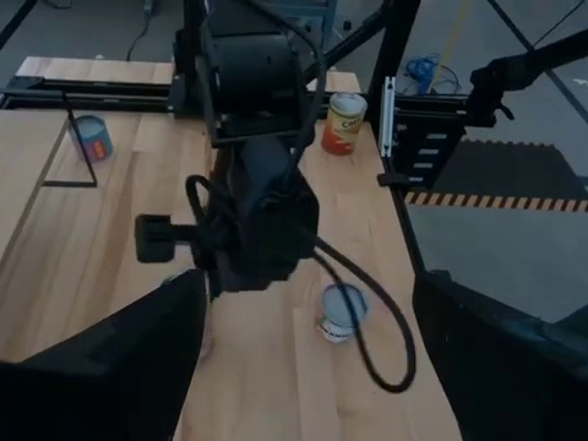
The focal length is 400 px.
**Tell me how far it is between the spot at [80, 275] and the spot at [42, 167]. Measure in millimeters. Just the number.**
164

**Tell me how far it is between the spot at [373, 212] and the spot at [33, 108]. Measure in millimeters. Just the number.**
689

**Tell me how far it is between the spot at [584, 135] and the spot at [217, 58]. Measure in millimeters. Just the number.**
2904

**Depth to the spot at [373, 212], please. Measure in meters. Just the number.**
0.700

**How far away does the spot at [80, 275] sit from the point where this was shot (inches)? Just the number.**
22.0

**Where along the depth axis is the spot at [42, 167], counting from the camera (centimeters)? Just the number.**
48.2

